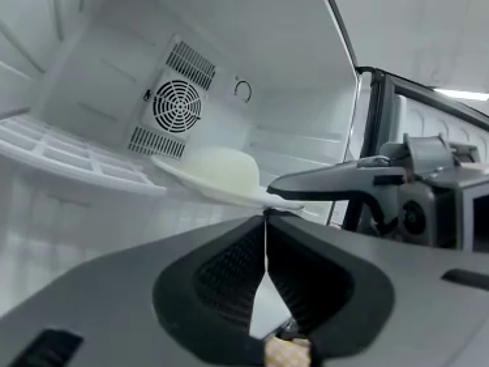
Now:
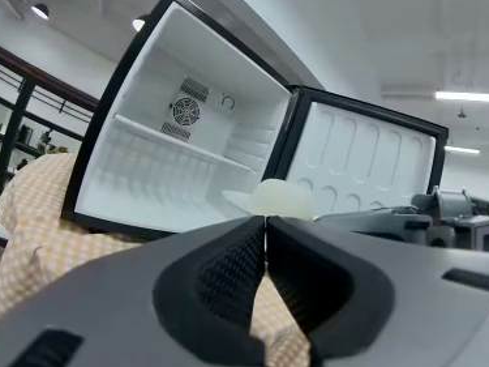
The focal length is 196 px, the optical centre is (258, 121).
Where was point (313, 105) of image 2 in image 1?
[399, 98]
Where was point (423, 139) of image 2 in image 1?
out of view
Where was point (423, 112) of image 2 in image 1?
hidden
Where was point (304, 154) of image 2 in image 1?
hidden
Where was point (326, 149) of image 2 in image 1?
hidden
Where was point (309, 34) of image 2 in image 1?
hidden
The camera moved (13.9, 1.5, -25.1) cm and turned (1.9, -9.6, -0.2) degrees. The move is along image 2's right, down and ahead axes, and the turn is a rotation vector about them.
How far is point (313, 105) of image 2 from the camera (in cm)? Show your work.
Match in image 1: (399, 98)
Lens distortion: too large to triangulate
Depth ≈ 49.3 cm
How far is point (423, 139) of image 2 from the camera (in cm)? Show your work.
Match in image 1: out of view, so can't triangulate
Depth ≈ 40.6 cm
